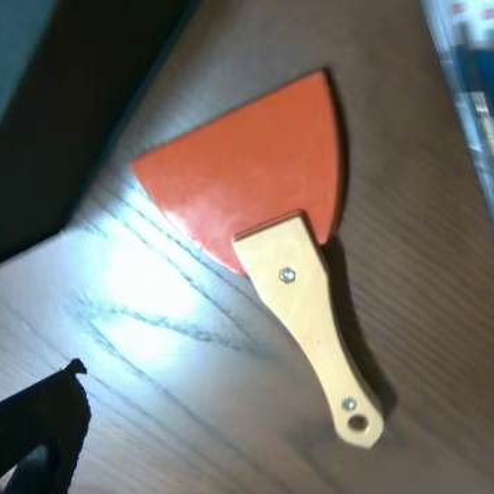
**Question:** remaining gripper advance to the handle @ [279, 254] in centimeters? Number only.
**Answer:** 11.1

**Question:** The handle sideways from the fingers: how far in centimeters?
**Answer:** 0.8 to the left

